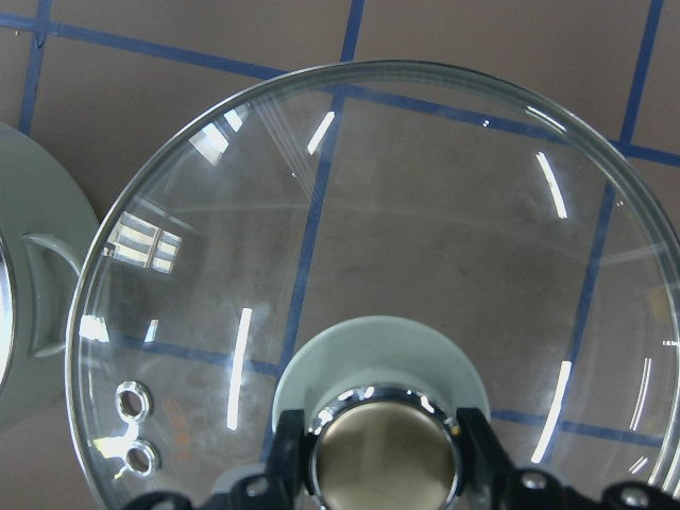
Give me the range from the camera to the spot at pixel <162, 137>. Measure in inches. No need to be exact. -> 16 inches or so.
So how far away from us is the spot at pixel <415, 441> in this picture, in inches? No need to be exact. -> I'd estimate 5 inches.
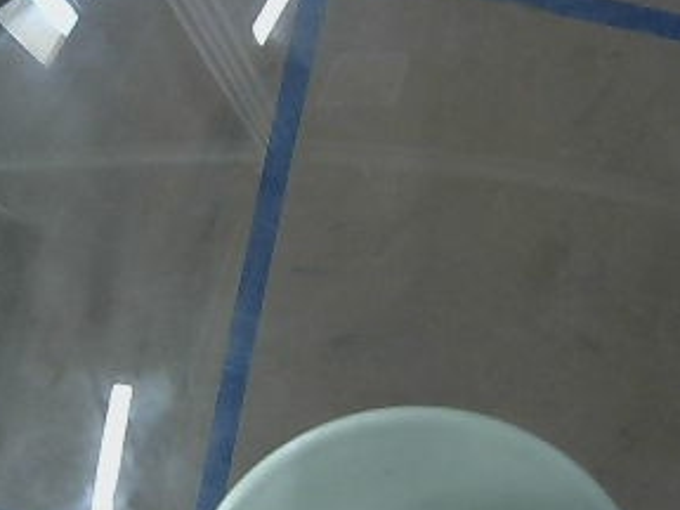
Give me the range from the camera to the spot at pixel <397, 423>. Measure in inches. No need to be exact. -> 6 inches or so.
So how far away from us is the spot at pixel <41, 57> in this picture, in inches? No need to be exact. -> I'd estimate 8 inches.
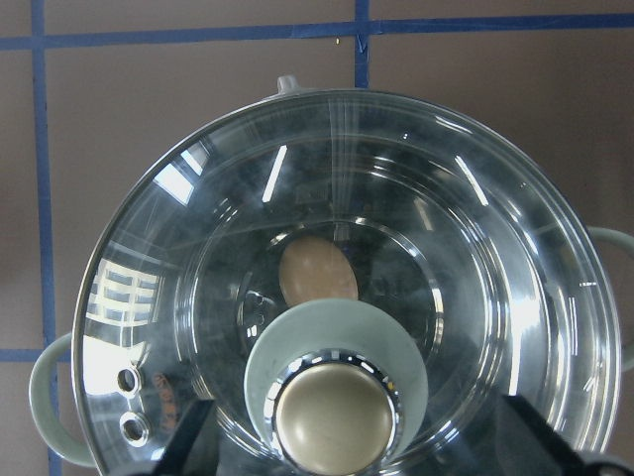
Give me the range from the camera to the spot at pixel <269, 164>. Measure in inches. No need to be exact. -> 9 inches or so.
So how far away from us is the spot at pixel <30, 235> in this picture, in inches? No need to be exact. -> I'd estimate 14 inches.
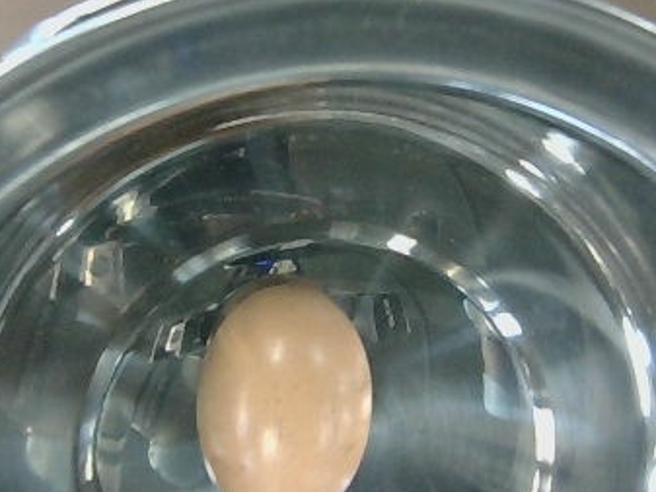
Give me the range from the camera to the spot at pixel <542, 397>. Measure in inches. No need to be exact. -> 10 inches or so.
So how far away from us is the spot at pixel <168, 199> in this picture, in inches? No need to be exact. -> I'd estimate 8 inches.
